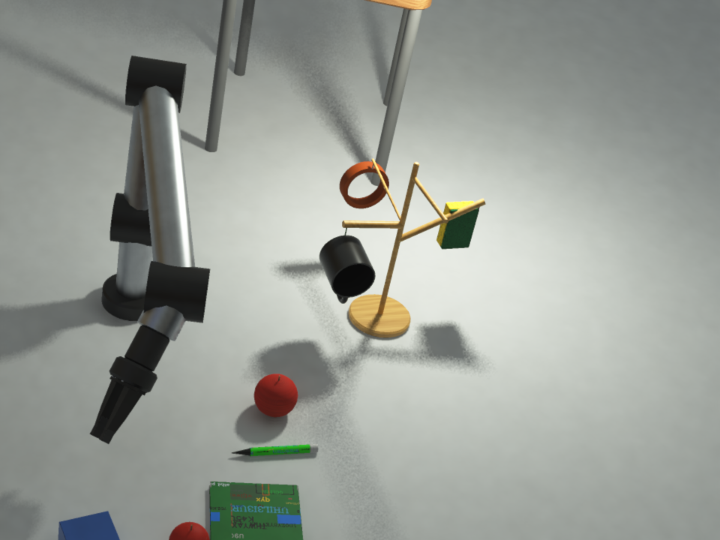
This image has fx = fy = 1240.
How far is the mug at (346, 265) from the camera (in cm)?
229.7
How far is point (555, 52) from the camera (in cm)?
353.8
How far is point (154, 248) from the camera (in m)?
1.970
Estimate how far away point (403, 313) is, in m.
2.411
